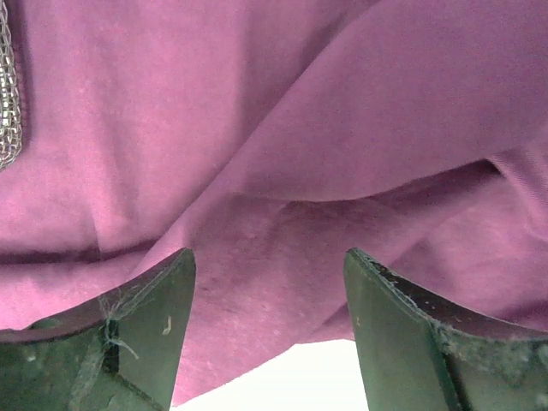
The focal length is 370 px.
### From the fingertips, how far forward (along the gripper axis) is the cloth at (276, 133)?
Approximately 2.3 in.

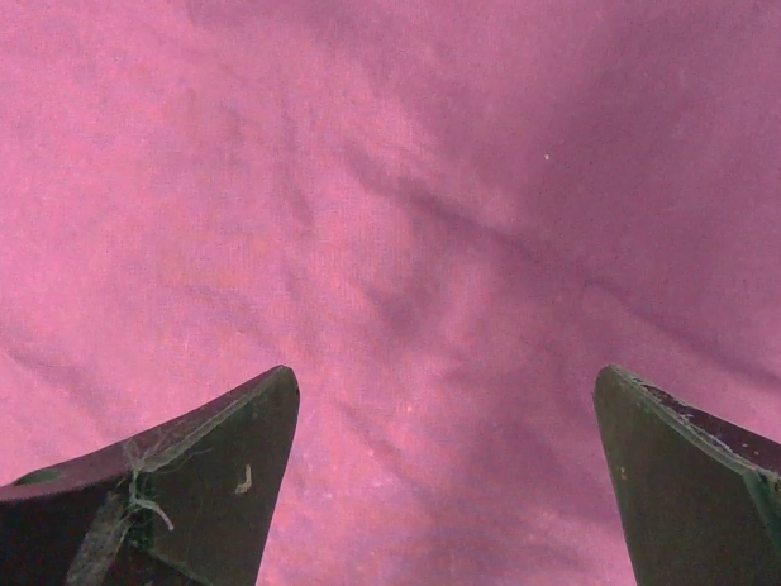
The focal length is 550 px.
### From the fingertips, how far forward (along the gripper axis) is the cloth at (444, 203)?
Approximately 3.9 in.

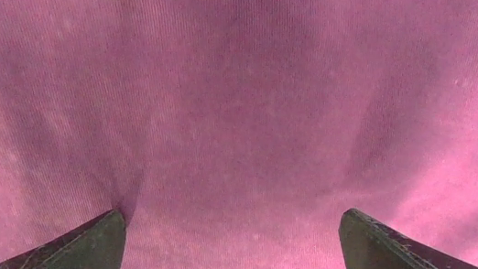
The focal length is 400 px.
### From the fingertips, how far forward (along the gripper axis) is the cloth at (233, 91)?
Approximately 1.0 in.

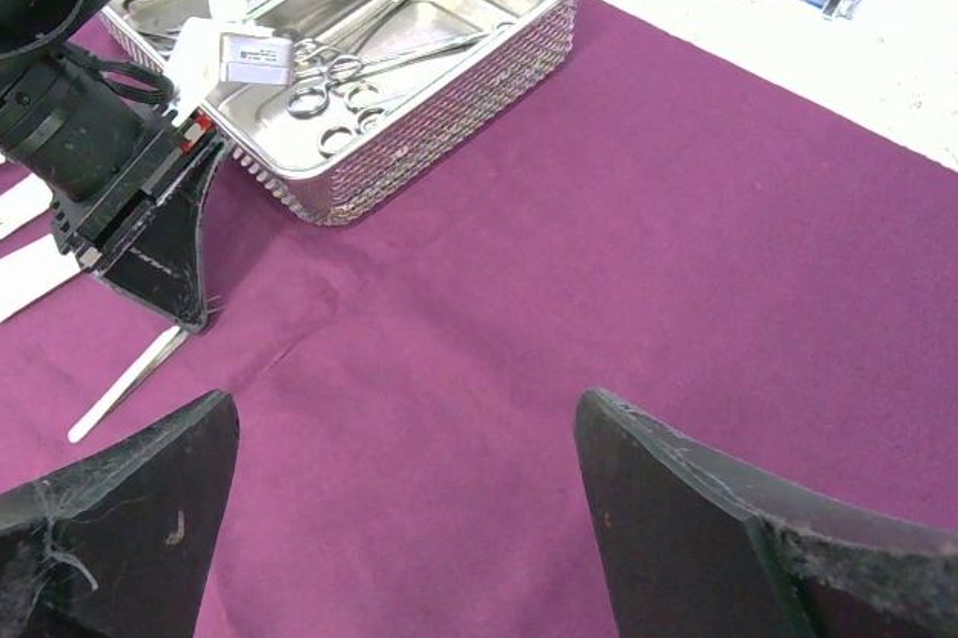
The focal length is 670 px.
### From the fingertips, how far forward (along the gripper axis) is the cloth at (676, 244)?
Approximately 8.1 in.

